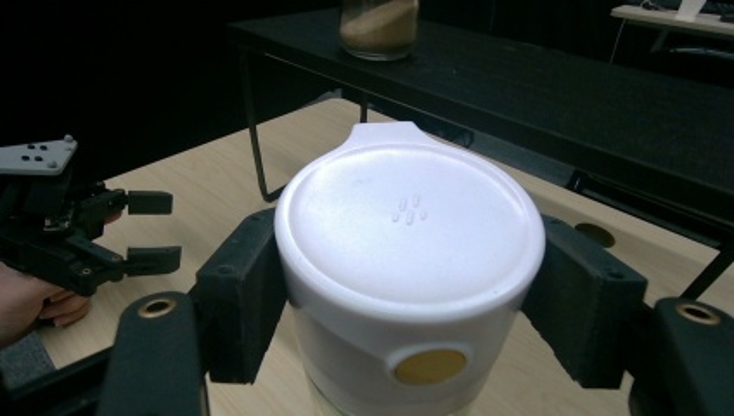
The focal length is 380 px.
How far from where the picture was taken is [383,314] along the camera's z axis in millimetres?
68

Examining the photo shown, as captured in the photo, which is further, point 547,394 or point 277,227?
point 547,394

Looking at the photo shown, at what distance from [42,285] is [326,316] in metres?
0.381

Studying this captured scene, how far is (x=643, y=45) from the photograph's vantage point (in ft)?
6.070

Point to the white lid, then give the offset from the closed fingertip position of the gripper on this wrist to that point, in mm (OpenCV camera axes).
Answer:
(407,227), offset (0, -2, -29)

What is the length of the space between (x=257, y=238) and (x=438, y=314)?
42mm

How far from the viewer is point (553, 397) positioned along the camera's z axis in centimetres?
37.3

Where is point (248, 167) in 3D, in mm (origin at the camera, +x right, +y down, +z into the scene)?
(-203, -70, 645)

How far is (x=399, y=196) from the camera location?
9.1 cm

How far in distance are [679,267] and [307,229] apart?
0.615 m

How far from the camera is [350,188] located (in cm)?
9.4

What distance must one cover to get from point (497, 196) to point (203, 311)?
0.229 feet

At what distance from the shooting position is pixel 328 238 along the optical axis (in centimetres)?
8.1

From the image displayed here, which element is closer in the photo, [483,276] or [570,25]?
[483,276]

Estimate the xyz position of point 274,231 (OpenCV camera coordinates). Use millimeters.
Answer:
(-21, 5, 87)

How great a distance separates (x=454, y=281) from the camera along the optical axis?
0.073 metres

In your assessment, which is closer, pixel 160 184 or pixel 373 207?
pixel 373 207

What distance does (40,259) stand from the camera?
305mm
